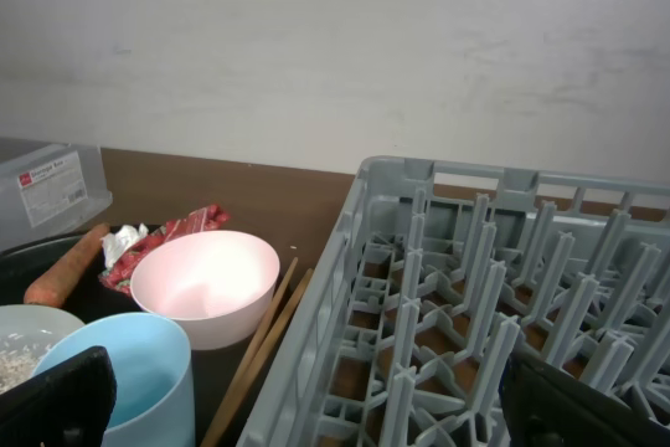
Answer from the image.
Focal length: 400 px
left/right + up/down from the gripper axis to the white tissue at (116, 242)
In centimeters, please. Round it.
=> left 19 cm and down 12 cm
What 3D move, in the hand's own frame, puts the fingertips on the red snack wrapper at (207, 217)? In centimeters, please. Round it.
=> left 10 cm, down 10 cm and forward 32 cm
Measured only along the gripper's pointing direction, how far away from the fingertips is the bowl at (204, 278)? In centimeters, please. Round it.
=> 25 cm
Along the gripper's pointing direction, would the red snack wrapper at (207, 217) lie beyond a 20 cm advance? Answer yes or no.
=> yes
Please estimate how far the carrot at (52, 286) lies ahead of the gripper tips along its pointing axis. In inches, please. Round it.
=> 9 in
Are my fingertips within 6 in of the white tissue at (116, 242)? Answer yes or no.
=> no
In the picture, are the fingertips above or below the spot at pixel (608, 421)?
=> above
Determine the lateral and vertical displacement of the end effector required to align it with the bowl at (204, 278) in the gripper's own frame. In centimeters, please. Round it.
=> left 9 cm and down 14 cm
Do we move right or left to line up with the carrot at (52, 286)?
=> left
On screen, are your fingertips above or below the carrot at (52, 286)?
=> below
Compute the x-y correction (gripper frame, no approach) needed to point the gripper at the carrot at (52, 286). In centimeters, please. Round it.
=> left 22 cm and down 12 cm
